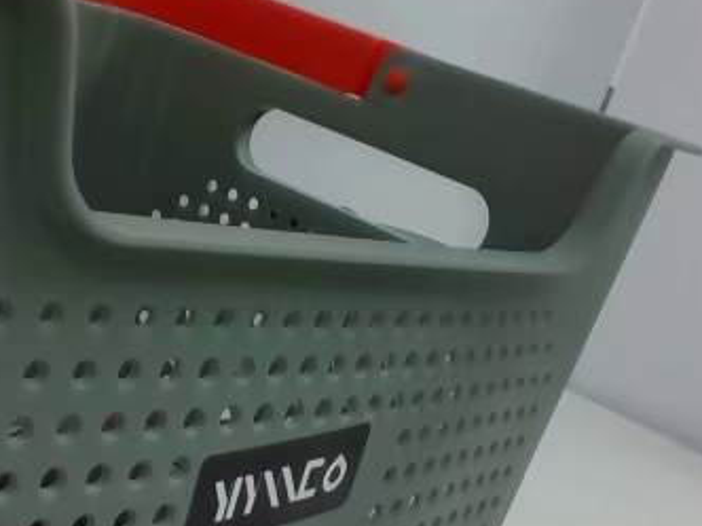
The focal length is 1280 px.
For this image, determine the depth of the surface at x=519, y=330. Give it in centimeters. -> 34.1 cm
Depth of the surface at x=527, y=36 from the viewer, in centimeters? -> 79.3 cm
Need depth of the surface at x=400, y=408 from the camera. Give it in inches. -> 11.8 in
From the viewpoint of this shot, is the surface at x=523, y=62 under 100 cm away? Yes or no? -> yes
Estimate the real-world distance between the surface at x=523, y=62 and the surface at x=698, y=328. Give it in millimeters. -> 228 mm
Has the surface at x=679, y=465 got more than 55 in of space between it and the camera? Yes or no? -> no
